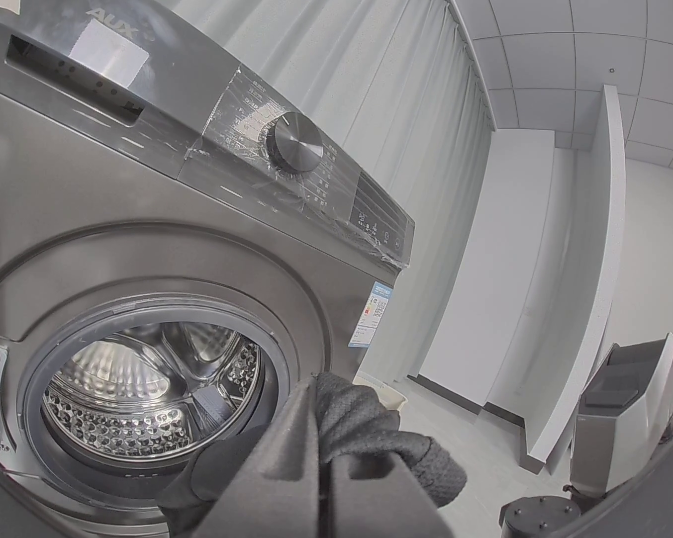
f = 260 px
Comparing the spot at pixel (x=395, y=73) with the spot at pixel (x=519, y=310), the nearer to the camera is the spot at pixel (x=395, y=73).
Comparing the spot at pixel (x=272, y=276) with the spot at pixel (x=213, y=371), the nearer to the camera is the spot at pixel (x=272, y=276).
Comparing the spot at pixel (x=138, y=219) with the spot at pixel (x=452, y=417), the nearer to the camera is the spot at pixel (x=138, y=219).
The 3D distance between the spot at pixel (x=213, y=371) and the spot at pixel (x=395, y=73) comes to 144 cm.
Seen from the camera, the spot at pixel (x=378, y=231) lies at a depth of 36 cm.
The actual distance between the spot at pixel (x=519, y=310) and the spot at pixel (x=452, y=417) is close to 111 cm.
